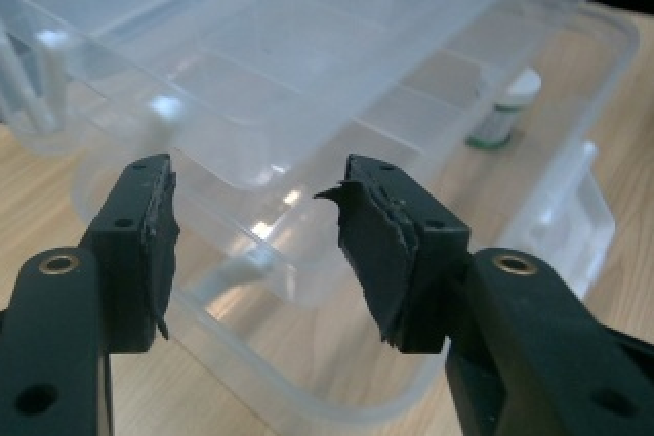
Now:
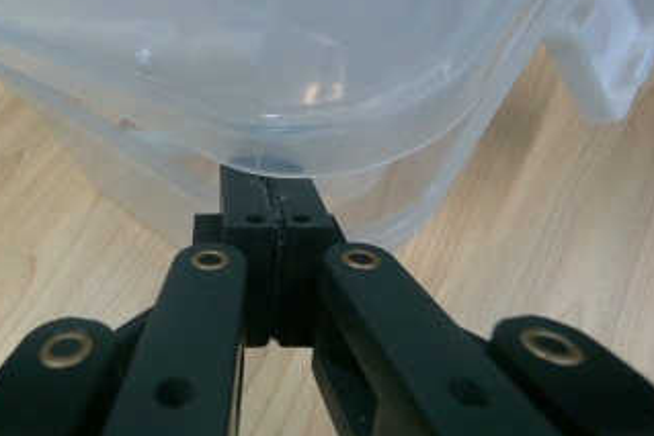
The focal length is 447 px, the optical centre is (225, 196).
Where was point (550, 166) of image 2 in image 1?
hidden
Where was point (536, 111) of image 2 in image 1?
hidden
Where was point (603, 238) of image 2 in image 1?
hidden
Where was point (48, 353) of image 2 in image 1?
on the gripper
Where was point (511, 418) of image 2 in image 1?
on the gripper
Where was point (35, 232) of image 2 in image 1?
hidden
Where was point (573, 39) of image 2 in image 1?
[534, 250]
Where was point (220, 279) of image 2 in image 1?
on the gripper
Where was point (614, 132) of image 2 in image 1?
hidden
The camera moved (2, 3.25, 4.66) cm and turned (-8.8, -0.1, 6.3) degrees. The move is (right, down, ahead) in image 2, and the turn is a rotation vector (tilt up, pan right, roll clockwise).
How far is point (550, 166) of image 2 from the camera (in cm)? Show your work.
Same point in image 1: hidden, so can't triangulate
Depth ≈ 22.0 cm
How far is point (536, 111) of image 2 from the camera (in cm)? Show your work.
Same point in image 1: hidden, so can't triangulate
Depth ≈ 23.8 cm
